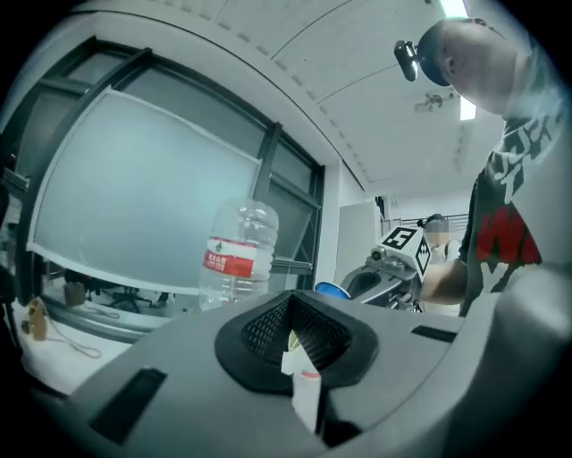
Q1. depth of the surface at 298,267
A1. 141.6 centimeters.

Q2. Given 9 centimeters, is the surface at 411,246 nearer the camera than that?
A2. No.

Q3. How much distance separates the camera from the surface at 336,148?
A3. 162.4 centimeters.

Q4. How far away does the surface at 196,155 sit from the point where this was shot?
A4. 84.6 centimeters.

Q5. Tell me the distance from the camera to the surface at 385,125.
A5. 122.9 centimeters.

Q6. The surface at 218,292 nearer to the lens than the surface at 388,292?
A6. No.

